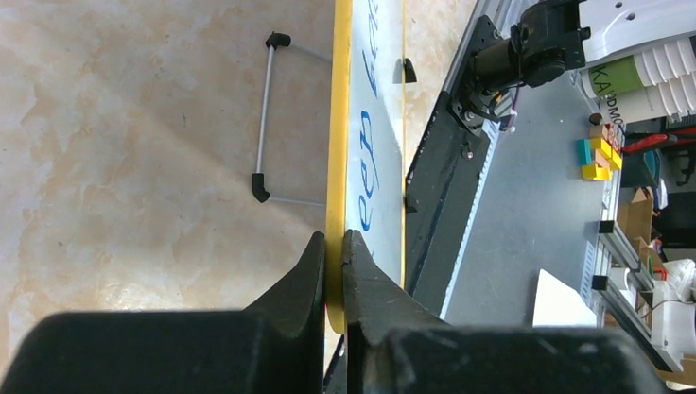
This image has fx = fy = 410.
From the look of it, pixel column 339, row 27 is 0.153 meters from the camera.
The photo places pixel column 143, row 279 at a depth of 0.280 meters.
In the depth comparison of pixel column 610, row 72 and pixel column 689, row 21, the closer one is pixel column 689, row 21.
